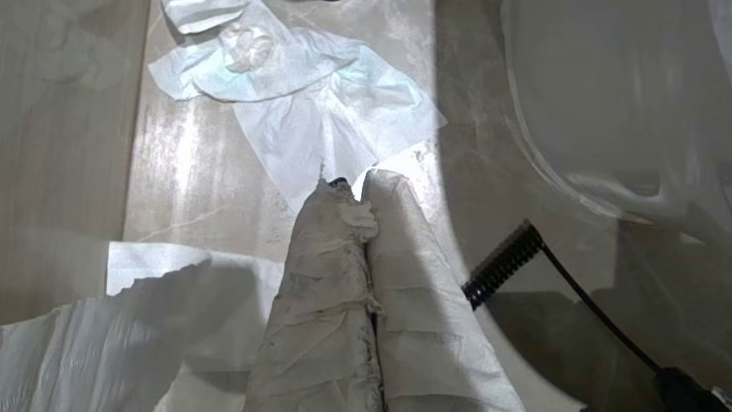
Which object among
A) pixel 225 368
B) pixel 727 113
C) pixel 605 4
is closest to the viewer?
pixel 727 113

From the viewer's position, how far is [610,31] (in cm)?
44.8

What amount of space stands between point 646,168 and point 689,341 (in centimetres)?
26.1

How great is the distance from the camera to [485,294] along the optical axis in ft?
1.971

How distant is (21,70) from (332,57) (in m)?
0.308

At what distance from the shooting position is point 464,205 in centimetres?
61.8

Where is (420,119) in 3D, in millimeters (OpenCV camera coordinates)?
(50, -81, 619)

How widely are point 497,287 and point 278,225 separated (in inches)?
8.22

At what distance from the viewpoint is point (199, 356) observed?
590mm

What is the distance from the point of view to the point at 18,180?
1.202 feet

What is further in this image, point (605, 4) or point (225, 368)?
point (225, 368)

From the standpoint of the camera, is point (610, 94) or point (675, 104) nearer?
point (675, 104)

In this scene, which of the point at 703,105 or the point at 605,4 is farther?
the point at 605,4

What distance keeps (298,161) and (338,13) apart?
0.476 feet

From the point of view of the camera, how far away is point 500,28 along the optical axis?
0.634 meters

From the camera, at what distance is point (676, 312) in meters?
0.632

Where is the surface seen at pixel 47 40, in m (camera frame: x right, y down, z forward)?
(-0.198, -0.103, 0.385)

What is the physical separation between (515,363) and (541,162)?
190 millimetres

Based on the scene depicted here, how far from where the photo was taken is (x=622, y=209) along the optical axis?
0.590 meters

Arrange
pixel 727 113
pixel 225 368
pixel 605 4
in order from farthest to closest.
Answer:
pixel 225 368, pixel 605 4, pixel 727 113

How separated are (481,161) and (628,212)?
134mm

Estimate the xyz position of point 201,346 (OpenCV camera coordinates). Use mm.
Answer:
(-156, 132, 590)

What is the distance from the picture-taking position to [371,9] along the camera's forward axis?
2.031 feet
